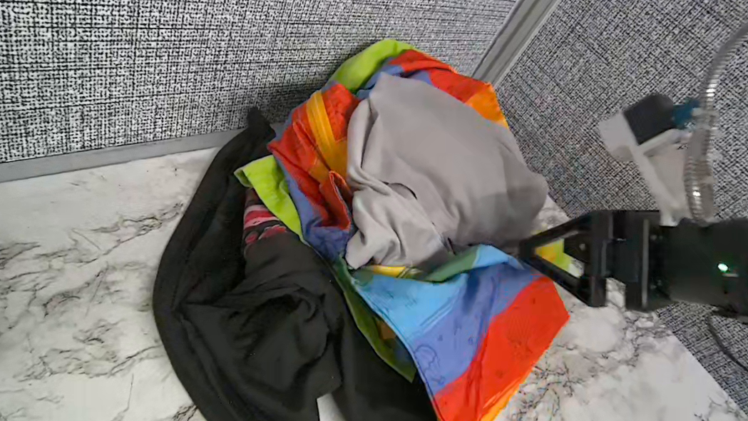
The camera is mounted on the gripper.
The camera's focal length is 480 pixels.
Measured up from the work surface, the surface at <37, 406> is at 0 cm.
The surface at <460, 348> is 9 cm above the work surface.
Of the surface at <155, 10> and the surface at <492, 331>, the surface at <492, 331> is lower.
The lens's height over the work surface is 36 cm.
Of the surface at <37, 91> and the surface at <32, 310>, the surface at <32, 310> is lower.
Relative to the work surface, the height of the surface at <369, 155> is 13 cm.
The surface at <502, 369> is 8 cm above the work surface.
